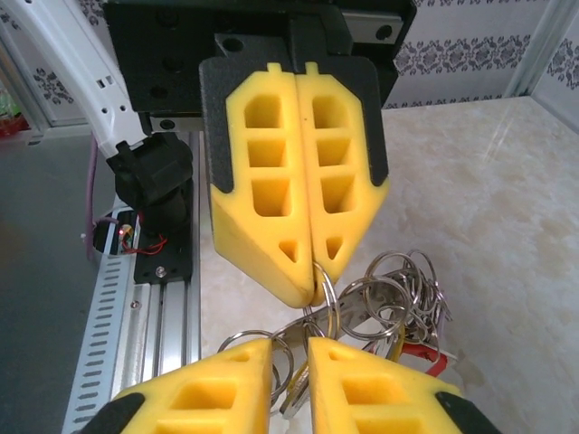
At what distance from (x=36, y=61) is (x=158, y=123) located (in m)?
0.642

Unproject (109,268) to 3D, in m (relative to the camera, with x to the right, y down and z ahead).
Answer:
(-0.232, 0.062, 0.456)

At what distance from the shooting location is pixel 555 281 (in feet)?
1.463

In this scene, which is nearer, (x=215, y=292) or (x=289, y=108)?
(x=289, y=108)

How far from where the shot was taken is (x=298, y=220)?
0.094 meters

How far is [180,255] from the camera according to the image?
462 mm

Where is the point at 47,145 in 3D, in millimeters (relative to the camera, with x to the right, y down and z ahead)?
(-435, -136, 633)

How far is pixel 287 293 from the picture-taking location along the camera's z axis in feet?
0.321

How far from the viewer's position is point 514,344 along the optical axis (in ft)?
1.280

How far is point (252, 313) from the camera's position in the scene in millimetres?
415

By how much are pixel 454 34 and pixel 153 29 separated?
30.52 inches

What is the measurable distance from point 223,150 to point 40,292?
458 millimetres

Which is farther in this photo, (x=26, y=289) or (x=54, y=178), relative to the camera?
(x=54, y=178)

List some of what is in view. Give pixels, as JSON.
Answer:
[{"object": "red-headed key", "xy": [424, 355]}]

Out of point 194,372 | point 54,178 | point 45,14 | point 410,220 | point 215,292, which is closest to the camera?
point 194,372

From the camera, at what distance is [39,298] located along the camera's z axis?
425 millimetres

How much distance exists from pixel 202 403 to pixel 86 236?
1.563ft

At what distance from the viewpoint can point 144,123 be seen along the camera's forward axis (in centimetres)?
14.4
